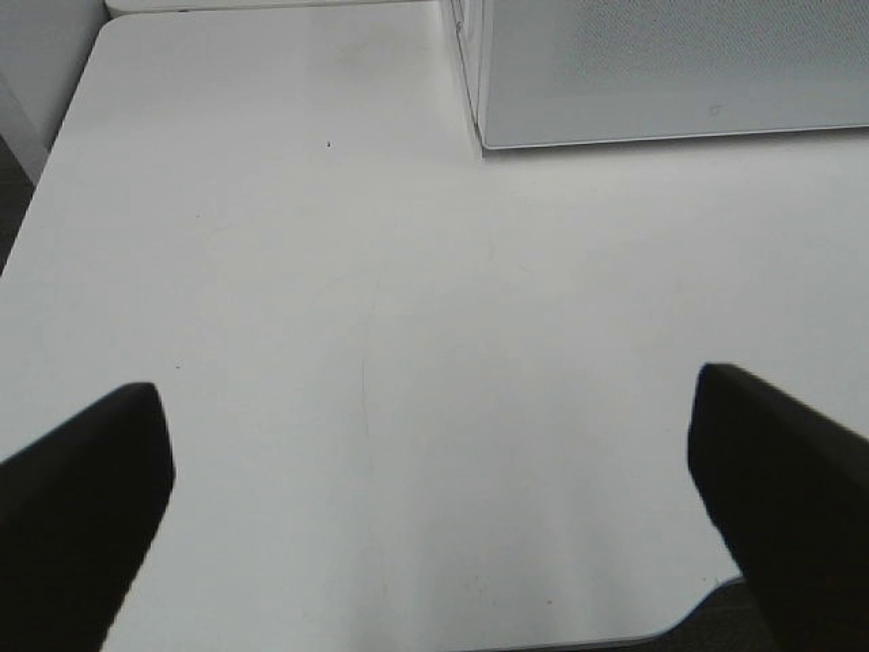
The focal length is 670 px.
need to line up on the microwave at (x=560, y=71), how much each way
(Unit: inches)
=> Jog 3.9 in right and 2.0 in up.
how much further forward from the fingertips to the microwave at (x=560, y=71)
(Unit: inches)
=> 16.1 in forward.
